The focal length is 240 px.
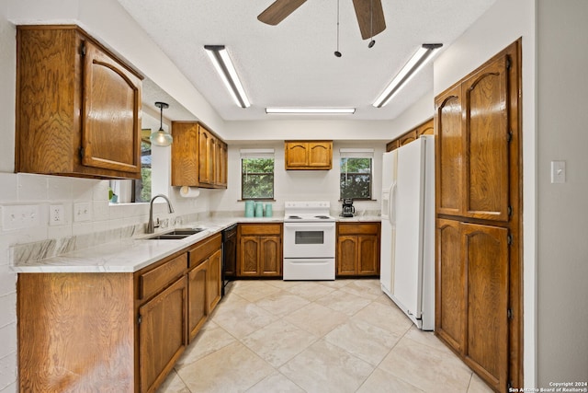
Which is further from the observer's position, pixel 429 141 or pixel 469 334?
pixel 429 141

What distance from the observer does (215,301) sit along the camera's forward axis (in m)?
2.57

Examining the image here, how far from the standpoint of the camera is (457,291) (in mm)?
1888

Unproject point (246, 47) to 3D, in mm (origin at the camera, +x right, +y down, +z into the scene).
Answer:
(-398, -1253, 2027)

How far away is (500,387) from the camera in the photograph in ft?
4.84

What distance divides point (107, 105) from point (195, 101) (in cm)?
136

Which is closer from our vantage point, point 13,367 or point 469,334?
point 13,367

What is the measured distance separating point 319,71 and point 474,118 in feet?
4.65

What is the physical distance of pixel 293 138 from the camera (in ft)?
12.7

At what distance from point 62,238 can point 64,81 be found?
0.91 m

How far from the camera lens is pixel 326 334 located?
217 centimetres

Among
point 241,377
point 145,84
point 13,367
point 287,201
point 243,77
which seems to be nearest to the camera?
point 13,367

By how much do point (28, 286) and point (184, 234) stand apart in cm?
133

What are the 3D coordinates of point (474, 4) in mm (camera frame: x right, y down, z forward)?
(1177, -1252, 1570)

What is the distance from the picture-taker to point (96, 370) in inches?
49.4

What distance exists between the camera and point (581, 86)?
4.24 ft

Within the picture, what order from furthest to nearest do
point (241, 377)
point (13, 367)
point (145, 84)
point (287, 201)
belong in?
point (287, 201) → point (145, 84) → point (241, 377) → point (13, 367)

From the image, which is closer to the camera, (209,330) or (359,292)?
(209,330)

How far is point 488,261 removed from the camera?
5.22 feet

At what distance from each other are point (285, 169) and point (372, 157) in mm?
1570

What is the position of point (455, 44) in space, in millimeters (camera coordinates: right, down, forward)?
(1288, -1211, 1924)

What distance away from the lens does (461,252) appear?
183 cm

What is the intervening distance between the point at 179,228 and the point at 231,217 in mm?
1410
